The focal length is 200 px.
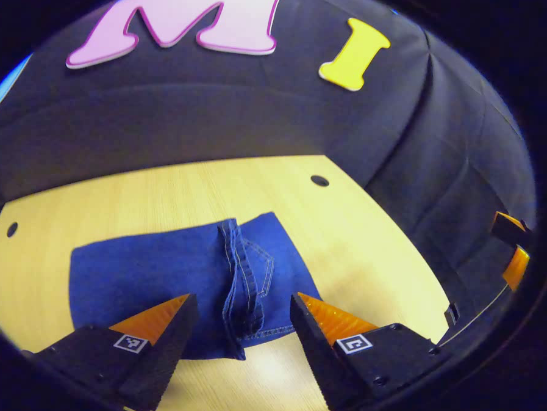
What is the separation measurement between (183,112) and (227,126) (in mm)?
107

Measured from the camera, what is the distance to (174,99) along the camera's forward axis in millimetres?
272

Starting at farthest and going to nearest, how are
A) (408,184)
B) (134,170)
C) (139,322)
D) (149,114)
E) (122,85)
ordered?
1. (408,184)
2. (134,170)
3. (149,114)
4. (122,85)
5. (139,322)

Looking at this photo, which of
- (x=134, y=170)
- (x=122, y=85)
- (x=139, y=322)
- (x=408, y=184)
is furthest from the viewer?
(x=408, y=184)

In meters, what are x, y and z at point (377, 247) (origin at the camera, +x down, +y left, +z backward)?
(0.101, -0.232, -0.379)

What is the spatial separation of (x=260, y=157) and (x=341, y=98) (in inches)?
11.90

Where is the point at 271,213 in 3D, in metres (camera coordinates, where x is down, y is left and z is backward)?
(0.017, 0.003, -0.368)

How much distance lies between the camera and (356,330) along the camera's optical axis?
7.9cm

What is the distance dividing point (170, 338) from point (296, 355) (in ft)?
0.64

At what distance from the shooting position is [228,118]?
0.37m

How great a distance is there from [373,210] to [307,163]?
0.818 feet

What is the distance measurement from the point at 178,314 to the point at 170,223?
0.25 meters

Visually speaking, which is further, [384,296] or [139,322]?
[384,296]

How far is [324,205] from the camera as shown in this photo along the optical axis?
1.454 feet

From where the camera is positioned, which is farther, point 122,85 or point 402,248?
point 402,248

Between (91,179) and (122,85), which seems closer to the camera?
(122,85)

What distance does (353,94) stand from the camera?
0.43m

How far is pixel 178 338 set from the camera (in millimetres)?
76

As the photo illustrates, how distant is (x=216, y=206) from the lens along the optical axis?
0.36m

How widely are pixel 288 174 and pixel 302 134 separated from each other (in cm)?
14.1

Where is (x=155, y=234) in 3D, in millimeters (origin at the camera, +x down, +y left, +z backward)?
(51, 184, -262)

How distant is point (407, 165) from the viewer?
23.54 inches

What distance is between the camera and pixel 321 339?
0.248 ft
